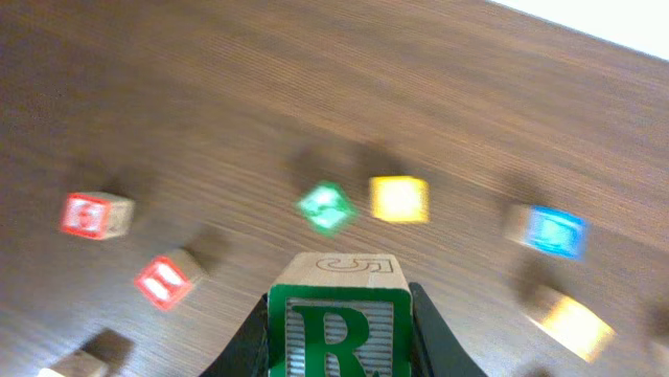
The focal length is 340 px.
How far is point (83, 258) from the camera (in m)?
0.285
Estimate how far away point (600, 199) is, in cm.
28.2
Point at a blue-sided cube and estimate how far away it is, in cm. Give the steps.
Position in the image: (556, 236)
Endpoints: (551, 253), (561, 212)
Apparent size = √((561 − 551)² + (253 − 212)²) = 42 px
True size ≈ 3.2 cm
Distance = focal length × true size ÷ apparent size = 340 × 3.2 ÷ 42 = 25.9 cm
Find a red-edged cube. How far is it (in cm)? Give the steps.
Position in the image: (172, 273)
Endpoints: (152, 260), (186, 294)
Apparent size = √((186 − 152)² + (294 − 260)²) = 48 px
True size ≈ 3.7 cm
Distance = focal length × true size ÷ apparent size = 340 × 3.7 ÷ 48 = 26.2 cm
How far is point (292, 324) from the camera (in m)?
0.076
